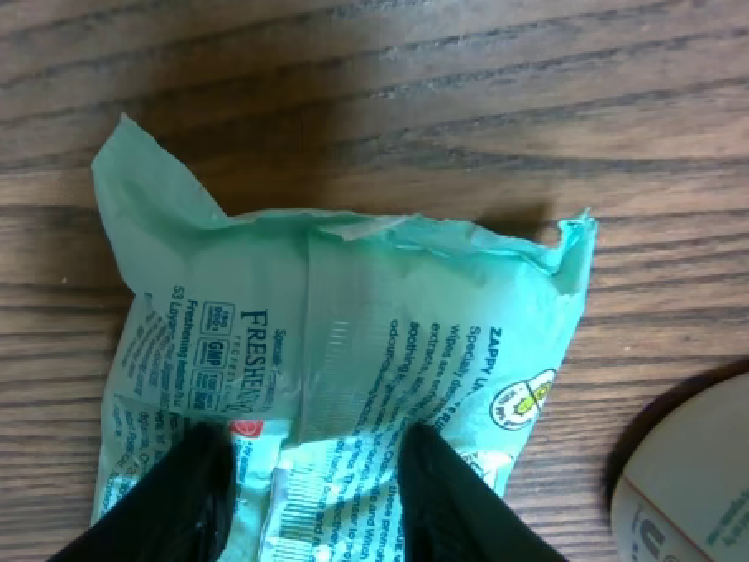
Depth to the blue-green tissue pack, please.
8.0 cm
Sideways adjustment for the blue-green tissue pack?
0.6 cm to the right
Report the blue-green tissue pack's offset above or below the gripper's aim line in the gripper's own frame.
2.9 cm up
